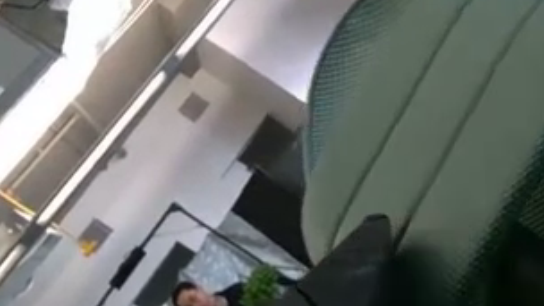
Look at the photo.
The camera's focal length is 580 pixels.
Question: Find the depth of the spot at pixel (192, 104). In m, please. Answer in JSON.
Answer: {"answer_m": 4.46}

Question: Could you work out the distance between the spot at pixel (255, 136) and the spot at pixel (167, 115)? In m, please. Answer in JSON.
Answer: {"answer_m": 0.65}

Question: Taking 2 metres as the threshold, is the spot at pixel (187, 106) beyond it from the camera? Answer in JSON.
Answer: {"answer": true}

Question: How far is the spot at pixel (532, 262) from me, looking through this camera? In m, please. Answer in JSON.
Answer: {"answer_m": 0.08}

